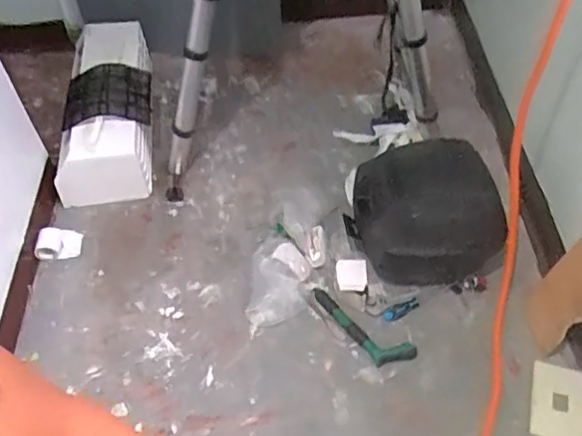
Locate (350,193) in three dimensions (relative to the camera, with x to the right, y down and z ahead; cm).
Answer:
(19.2, -7.9, 189.2)

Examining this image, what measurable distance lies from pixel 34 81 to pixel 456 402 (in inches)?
70.13

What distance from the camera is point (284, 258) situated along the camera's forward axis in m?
1.71

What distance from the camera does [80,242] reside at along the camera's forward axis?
70.05 inches

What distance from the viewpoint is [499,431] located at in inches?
56.12

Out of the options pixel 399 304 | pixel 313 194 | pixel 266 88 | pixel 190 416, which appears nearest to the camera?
pixel 190 416

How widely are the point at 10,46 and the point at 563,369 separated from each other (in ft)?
6.73

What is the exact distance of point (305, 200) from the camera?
1849 mm

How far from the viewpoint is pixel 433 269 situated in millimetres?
1649

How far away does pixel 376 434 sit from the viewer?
1444 millimetres

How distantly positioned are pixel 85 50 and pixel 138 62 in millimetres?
274

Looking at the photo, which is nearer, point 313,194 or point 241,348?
point 241,348

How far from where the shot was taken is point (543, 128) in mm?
1680

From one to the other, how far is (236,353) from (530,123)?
3.445ft

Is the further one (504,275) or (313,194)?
(313,194)

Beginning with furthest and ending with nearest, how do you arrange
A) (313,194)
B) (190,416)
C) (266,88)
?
(266,88)
(313,194)
(190,416)

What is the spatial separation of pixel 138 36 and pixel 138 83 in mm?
181

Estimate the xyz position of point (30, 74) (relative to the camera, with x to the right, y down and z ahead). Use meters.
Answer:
(-0.941, -0.520, 2.107)

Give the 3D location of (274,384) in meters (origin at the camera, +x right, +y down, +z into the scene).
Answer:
(-0.042, 0.430, 1.505)

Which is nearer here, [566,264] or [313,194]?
[566,264]

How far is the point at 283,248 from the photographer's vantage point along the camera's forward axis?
5.722ft

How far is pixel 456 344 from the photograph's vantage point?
1.57 metres

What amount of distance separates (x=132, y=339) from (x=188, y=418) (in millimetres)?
289
